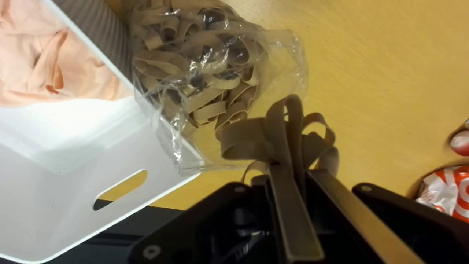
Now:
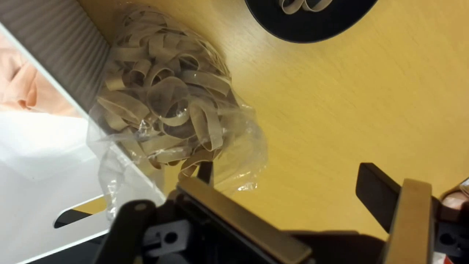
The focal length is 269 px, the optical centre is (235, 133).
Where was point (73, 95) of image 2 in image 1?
[110, 60]
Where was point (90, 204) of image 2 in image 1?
[118, 192]
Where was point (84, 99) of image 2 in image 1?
[119, 65]
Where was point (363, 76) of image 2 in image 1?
[367, 23]
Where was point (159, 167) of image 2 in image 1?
[197, 126]
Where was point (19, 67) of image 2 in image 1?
[39, 53]
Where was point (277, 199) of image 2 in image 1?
hidden
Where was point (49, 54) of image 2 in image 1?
[82, 22]
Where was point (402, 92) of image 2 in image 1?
[406, 35]
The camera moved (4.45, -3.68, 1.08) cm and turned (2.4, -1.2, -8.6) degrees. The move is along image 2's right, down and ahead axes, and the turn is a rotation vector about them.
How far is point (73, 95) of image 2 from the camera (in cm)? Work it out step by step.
Same point in image 1: (110, 60)
Lens distortion: small
Without the rotation = (110, 60) rotated by (-2.4, 1.2, 8.6) degrees = (129, 56)
Parallax in x = 129 - 73 = 56 px
Pixels from centre = 129 - 235 = -106 px
Depth = (focal length × move right - pixels from centre × move ahead) / parallax = (269 × 4.45 - (-106) × 1.08) / 56 = (1197.05 - (-114.48)) / 56 = 1311.53 / 56 = 23.4 cm
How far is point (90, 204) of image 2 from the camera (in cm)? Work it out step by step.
Same point in image 1: (118, 192)
Lens distortion: small
Without the rotation = (118, 192) rotated by (-2.4, 1.2, 8.6) degrees = (115, 185)
Parallax in x = 115 - 90 = 25 px
Pixels from centre = 115 - 235 = -120 px
Depth = (focal length × move right - pixels from centre × move ahead) / parallax = (269 × 4.45 - (-120) × 1.08) / 25 = (1197.05 - (-129.6)) / 25 = 1326.65 / 25 = 53.1 cm
